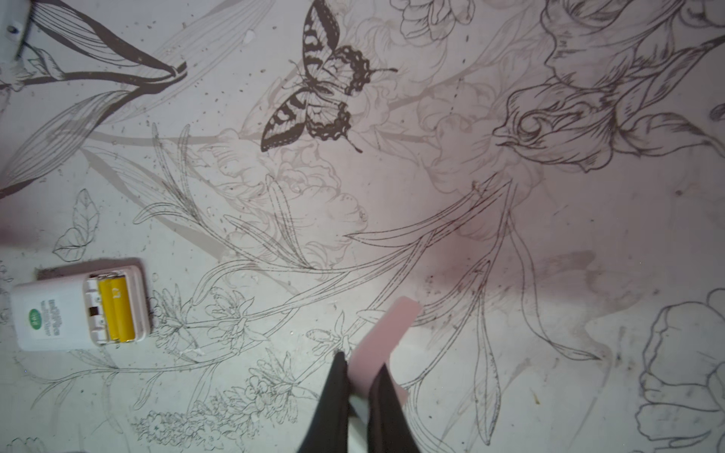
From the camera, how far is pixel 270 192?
16.5 cm

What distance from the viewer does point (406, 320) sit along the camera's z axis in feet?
0.302

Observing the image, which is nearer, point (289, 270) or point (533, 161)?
point (533, 161)

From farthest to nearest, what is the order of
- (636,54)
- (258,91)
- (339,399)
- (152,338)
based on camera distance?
1. (152,338)
2. (258,91)
3. (636,54)
4. (339,399)

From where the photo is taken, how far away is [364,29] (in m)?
0.145

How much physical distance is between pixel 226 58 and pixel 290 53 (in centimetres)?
4.6

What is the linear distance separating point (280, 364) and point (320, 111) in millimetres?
155

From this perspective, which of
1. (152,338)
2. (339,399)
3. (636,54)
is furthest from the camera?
(152,338)

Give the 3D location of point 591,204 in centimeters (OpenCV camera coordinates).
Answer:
(11.4, -0.7, 12.3)

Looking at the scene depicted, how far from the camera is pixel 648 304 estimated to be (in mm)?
120

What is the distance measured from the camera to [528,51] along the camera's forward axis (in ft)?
0.415

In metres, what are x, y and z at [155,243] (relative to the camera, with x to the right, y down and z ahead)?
(-0.150, 0.016, 0.191)

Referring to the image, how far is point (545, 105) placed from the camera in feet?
0.413

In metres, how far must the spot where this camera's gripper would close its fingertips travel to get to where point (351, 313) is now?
0.062

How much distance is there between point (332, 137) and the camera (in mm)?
153

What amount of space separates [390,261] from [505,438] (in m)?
0.108

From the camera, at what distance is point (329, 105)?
153mm

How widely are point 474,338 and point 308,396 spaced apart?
11.0 centimetres

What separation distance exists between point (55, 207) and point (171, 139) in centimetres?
13.5

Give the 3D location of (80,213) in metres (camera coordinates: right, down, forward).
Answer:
(-0.225, -0.006, 0.209)

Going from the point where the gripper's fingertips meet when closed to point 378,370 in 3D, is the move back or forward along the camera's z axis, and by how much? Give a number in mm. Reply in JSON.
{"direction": "back", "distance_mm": 17}

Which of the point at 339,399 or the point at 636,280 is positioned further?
the point at 636,280

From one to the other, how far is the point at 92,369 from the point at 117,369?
30 mm

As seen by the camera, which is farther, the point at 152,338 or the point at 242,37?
the point at 152,338

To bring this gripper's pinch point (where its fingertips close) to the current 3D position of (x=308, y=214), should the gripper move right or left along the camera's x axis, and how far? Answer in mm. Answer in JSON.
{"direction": "left", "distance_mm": 29}

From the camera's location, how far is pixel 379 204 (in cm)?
14.8

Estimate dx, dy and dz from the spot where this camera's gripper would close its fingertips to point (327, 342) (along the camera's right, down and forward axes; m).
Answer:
(-0.017, 0.022, 0.066)
